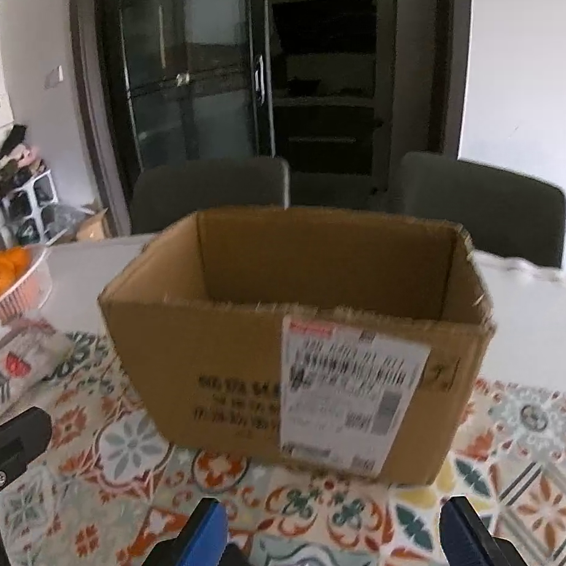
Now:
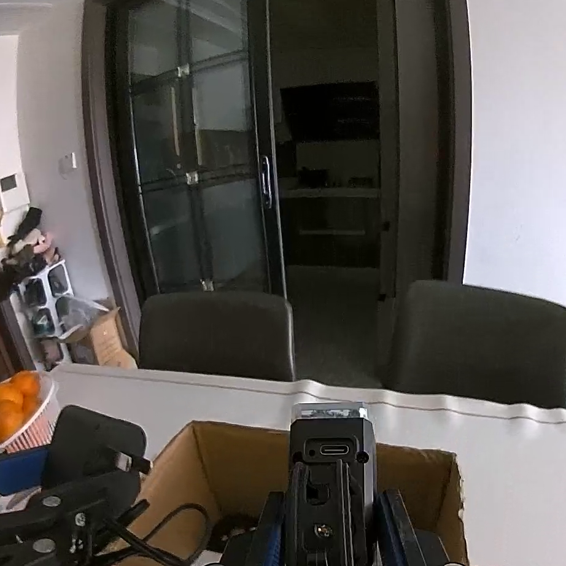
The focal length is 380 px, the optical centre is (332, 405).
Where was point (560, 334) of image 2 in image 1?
[554, 211]
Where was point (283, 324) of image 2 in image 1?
[278, 179]
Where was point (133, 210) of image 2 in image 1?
[121, 116]
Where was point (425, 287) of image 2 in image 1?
[419, 158]
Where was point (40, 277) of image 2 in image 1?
[25, 189]
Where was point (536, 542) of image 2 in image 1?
[539, 367]
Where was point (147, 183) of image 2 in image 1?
[136, 87]
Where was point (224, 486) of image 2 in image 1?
[222, 285]
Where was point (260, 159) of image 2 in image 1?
[254, 60]
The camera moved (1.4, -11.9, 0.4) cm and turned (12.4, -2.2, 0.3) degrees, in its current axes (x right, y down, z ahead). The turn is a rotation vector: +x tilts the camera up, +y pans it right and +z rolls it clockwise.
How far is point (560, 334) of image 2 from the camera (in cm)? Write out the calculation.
Same point in image 1: (554, 211)
Lens distortion: too large to triangulate
Depth ≈ 64.2 cm
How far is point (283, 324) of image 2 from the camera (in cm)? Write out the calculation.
Same point in image 1: (278, 179)
Lens distortion: too large to triangulate
Depth ≈ 65.0 cm
